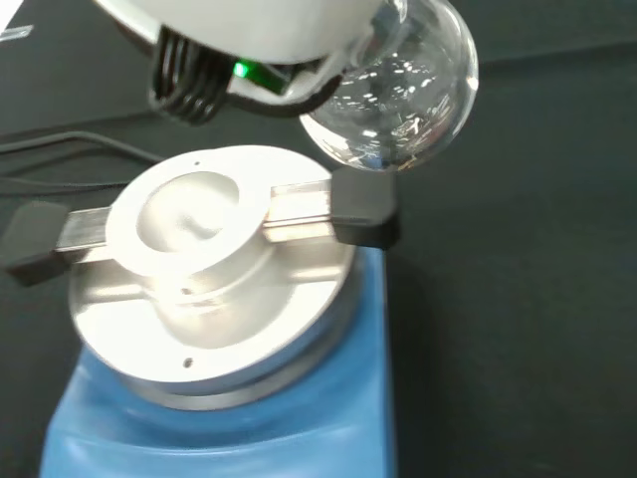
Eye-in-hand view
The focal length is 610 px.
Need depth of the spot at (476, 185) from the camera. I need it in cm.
41.0 centimetres
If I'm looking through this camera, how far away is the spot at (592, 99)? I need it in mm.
440 millimetres
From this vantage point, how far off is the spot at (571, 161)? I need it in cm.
40.7 centimetres
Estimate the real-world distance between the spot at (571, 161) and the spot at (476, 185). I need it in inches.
2.5 inches
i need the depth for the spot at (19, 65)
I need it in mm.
625 millimetres
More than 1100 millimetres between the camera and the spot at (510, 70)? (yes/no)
no
